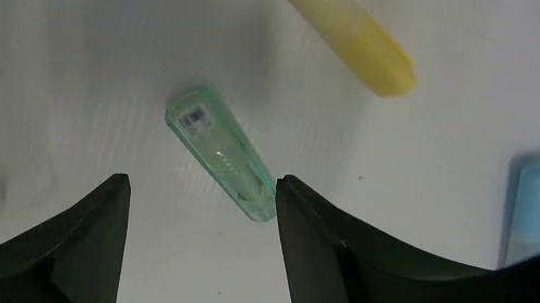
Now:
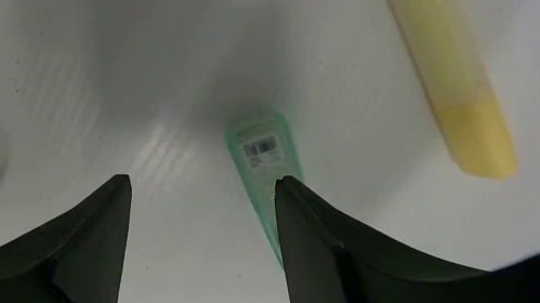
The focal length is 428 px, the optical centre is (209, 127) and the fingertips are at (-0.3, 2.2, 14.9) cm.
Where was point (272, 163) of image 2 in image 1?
[206, 129]
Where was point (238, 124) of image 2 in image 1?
[171, 104]
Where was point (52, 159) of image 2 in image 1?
[39, 170]
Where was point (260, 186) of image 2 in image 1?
[204, 151]
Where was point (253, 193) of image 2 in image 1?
[200, 157]
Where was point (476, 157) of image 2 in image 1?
[382, 82]
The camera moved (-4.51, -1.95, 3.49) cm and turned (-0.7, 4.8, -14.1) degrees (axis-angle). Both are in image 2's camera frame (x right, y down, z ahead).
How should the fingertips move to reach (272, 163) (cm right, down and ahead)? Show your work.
In image 1: (206, 129)
Lens distortion: small
Corrected for the turn = (206, 129) rotated by (0.7, -4.8, 14.1) degrees = (171, 119)
Shift in x = 171 - 272 = -101 px
Pixels from centre = 171 - 209 = -38 px
Depth = (focal length * move right - pixels from centre * move ahead) / shift = (428 * (-4.51) - (-38) * 3.49) / (-101) = (-1930.28 - (-132.62)) / (-101) = -1797.66 / (-101) = 17.8 cm
Right of the camera = (x - centre x) * depth / focal length = (272 - 209) * 17.8 / 428 = 2.6 cm
Down from the camera = (y - centre y) * depth / focal length = (163 - 127) * 17.8 / 428 = 1.5 cm
Offset = (right, down, depth) - fingertips = (2.6, 1.5, 17.8) - (-0.3, 2.2, 14.9) = (2.9, -0.7, 2.9) cm
Between the fingers? no
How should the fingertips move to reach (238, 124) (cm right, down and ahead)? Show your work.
In image 1: (171, 104)
Lens distortion: small
Corrected for the turn = (171, 104) rotated by (0.7, -4.8, 14.1) degrees = (142, 85)
Shift in x = 142 - 238 = -96 px
Pixels from centre = 142 - 209 = -67 px
Depth = (focal length * move right - pixels from centre * move ahead) / shift = (428 * (-4.51) - (-67) * 3.49) / (-96) = (-1930.28 - (-233.83)) / (-96) = -1696.45 / (-96) = 17.7 cm
Right of the camera = (x - centre x) * depth / focal length = (238 - 209) * 17.7 / 428 = 1.2 cm
Down from the camera = (y - centre y) * depth / focal length = (124 - 127) * 17.7 / 428 = -0.1 cm
Offset = (right, down, depth) - fingertips = (1.2, -0.1, 17.7) - (-0.3, 2.2, 14.9) = (1.5, -2.3, 2.8) cm
Between the fingers? no
